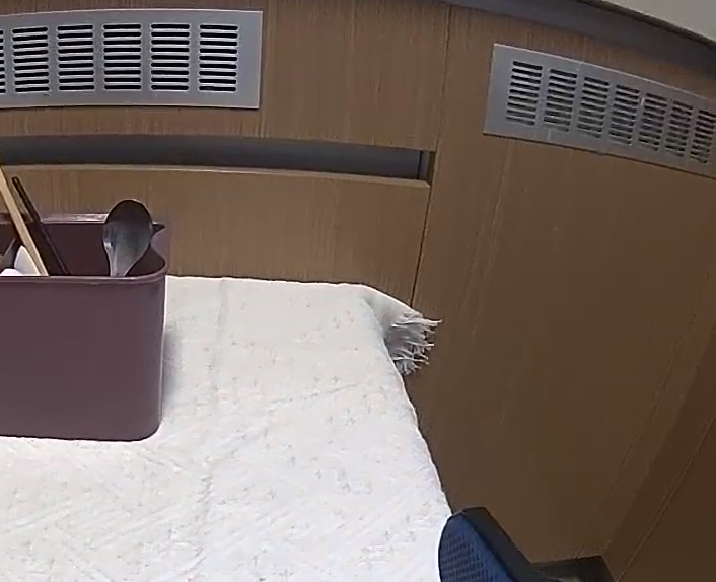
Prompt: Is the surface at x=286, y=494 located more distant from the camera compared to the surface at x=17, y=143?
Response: nope

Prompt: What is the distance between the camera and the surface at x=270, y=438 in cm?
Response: 35.4 centimetres

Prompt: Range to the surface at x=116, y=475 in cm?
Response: 30.3 centimetres

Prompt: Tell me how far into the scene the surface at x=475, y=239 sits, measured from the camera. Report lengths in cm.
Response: 57.0 centimetres

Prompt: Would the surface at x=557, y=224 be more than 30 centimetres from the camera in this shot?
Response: yep

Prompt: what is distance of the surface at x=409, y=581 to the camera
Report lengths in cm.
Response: 27.8 centimetres

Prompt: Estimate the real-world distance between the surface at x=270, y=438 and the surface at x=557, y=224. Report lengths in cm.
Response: 36.5 centimetres

